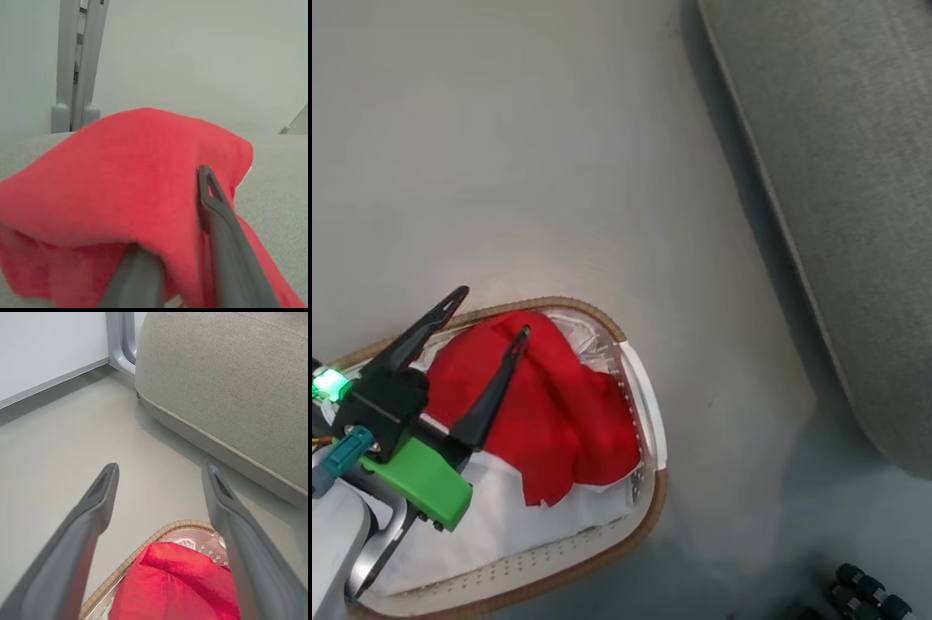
[request] Camera distance of the spot at 61,93? Measure in inches.
[reply] 20.5 inches
[request] i need the depth for the spot at 114,72
Measure in inches.
[reply] 20.8 inches
[request] Who is nearer to the camera, the spot at 294,209 or the spot at 115,64?
[reply] the spot at 294,209
